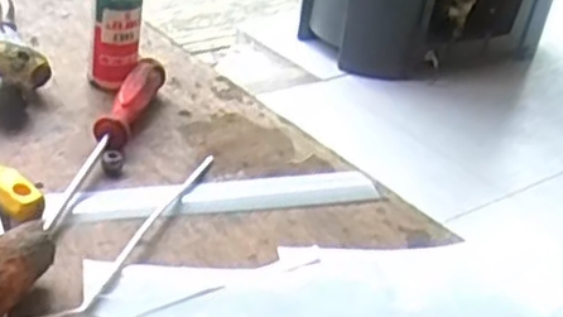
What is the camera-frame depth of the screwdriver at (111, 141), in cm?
61.1
